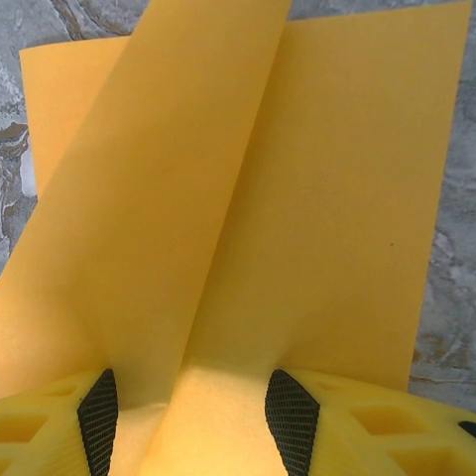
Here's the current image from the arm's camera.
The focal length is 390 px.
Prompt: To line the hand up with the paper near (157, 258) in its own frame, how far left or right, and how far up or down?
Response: left by 10mm, up by 30mm

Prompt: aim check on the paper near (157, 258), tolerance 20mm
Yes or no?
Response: no

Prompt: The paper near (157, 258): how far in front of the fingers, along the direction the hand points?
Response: approximately 9mm

